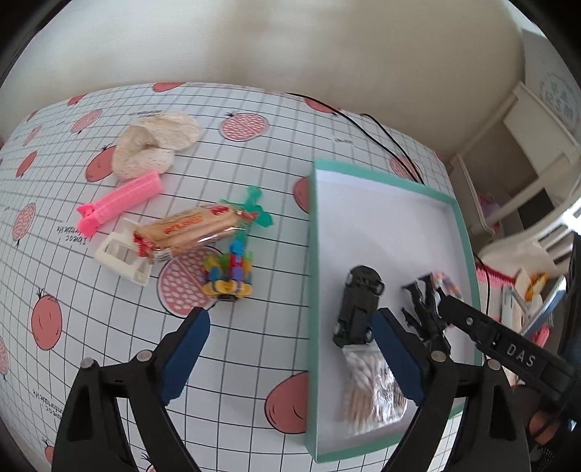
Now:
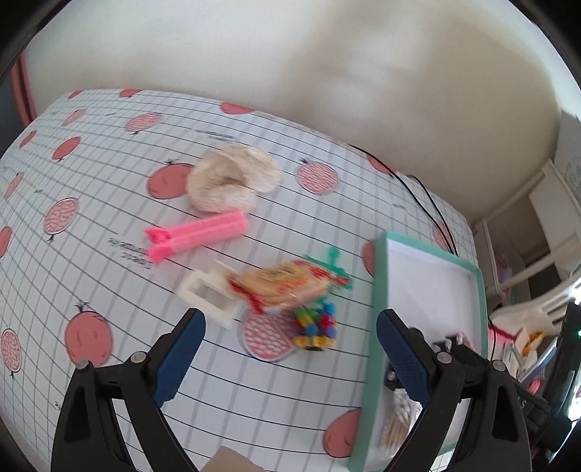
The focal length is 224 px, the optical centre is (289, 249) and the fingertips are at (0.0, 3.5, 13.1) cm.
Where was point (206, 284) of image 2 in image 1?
[121, 244]
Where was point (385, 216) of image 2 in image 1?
[325, 151]
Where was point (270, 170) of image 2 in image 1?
[181, 126]
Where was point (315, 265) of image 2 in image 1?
[222, 205]
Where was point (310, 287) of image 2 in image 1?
[207, 226]
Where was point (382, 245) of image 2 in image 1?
[313, 176]
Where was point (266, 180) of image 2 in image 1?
[177, 136]
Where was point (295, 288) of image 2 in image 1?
[187, 227]
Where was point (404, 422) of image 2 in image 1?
[366, 389]
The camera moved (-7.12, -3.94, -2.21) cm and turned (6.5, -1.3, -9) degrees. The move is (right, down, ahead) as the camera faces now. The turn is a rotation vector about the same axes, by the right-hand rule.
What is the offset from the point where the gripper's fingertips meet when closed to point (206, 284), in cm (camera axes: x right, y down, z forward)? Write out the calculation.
Match in image 1: (121, 244)
Lens distortion: too large to triangulate
Estimated depth ≈ 17.8 cm
Right of the camera ≈ -7.0 cm
Down from the camera ≈ 2.9 cm
From the fingertips = (right, down, depth) - fingertips = (-7.0, 2.9, 17.8) - (0.0, 3.5, 13.1) = (-7.0, -0.6, 4.7) cm
Would closing now pinch that exact spot? no
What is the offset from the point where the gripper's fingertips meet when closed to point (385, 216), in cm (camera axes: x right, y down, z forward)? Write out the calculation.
Match in image 1: (325, 151)
Lens distortion: too large to triangulate
Estimated depth ≈ 30.3 cm
Right of the camera ≈ 14.1 cm
Down from the camera ≈ -4.8 cm
From the fingertips = (right, down, depth) - fingertips = (14.1, -4.8, 30.3) - (0.0, 3.5, 13.1) = (14.1, -8.3, 17.2) cm
Would closing now pinch that exact spot? no
